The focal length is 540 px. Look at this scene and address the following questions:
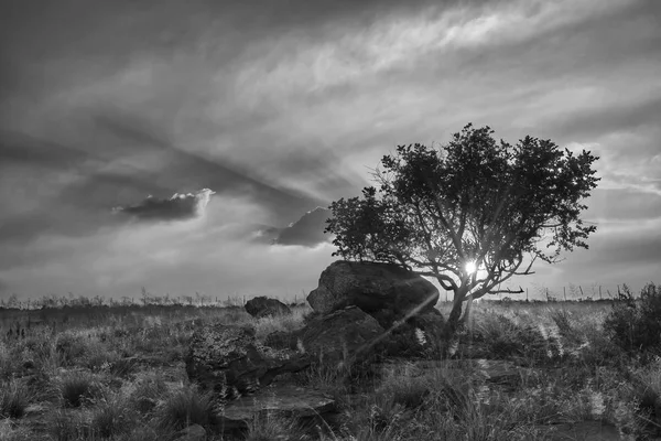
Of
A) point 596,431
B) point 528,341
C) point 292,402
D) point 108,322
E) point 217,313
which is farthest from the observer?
point 217,313

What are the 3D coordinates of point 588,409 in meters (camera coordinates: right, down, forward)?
(3.73, 2.73, 7.73)

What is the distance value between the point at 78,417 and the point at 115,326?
658 inches

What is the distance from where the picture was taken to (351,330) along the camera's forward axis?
516 inches

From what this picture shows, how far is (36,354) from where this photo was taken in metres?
14.7

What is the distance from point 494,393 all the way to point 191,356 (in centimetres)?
553

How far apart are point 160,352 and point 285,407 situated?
31.1 feet

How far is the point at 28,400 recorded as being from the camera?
32.7 feet

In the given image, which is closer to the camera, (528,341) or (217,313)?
(528,341)

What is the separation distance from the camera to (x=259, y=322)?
23797mm

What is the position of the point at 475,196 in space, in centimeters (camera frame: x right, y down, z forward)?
(562, -92, 2077)

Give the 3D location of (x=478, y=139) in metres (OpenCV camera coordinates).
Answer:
(5.73, -3.13, 20.70)

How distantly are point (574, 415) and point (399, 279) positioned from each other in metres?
13.5

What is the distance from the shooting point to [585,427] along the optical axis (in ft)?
23.8

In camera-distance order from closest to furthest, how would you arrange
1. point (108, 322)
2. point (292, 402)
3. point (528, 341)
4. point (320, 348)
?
point (292, 402) < point (320, 348) < point (528, 341) < point (108, 322)

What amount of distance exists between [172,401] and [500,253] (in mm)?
15691

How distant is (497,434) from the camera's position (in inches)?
257

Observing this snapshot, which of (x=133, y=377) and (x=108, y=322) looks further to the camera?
(x=108, y=322)

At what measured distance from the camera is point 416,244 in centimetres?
2214

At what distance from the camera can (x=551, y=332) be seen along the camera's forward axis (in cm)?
1694

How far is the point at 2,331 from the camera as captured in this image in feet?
68.8

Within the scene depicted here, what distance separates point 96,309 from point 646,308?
127 ft
